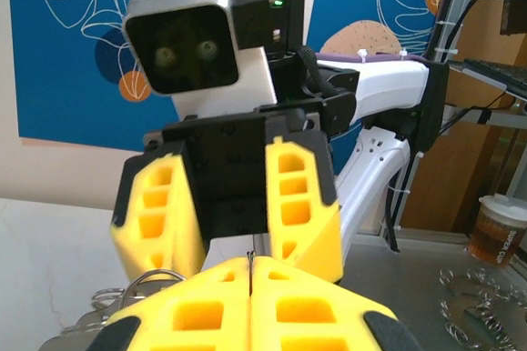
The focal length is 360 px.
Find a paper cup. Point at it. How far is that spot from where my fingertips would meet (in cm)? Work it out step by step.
Where the fingertips would meet: at (252, 276), depth ≈ 9.4 cm
Paper cup: at (499, 230), depth ≈ 71.3 cm
Forward = object depth - fingertip depth = 71.3 - 9.4 = 61.9 cm
Right of the fingertips ≈ 50.7 cm
Down from the fingertips ≈ 14.1 cm
Distance = √(forward² + right² + down²) = √(61.9² + 50.7² + 14.1²) = 81.2 cm
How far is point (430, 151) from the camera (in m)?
0.944
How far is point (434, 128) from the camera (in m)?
0.468
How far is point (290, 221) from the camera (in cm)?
13.2
